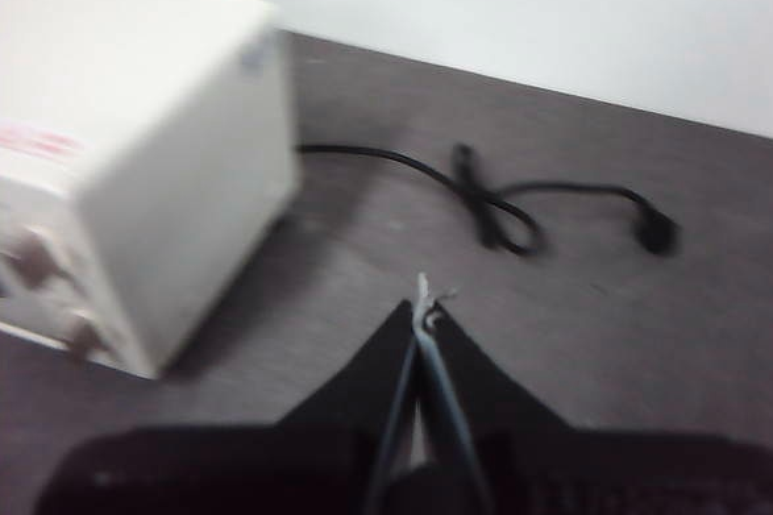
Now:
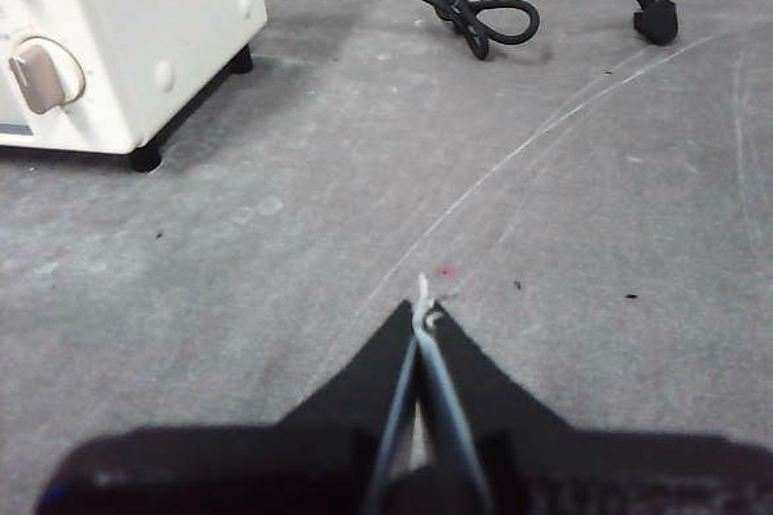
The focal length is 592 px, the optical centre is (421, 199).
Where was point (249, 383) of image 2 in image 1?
out of view
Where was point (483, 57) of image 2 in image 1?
[490, 246]
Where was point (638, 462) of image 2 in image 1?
on the gripper
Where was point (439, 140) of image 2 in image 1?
hidden
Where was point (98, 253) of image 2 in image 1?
hidden
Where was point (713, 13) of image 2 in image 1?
[717, 209]
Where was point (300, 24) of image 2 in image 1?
[327, 161]
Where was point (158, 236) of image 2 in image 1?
hidden
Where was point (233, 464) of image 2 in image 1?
on the gripper
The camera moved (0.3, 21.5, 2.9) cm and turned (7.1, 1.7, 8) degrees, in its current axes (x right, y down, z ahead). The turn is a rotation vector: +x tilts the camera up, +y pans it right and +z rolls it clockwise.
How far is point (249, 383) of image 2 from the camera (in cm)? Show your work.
In image 1: out of view, so can't triangulate
Estimated depth ~ 24.7 cm
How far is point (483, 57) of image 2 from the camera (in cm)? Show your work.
In image 1: (490, 246)
Lens distortion: small
With the camera's turn undone = (490, 246) rotated by (-7.1, -1.7, -8) degrees = (484, 311)
Disparity in y = 311 - 57 = 254 px
Pixels from centre = 311 - 199 = 112 px
Depth = (focal length * move down - pixels from centre * move ahead) / disparity = (592 * 21.5 - 112 * 2.9) / 254 = (12728 - 324.8) / 254 = 12403.2 / 254 = 48.8 cm
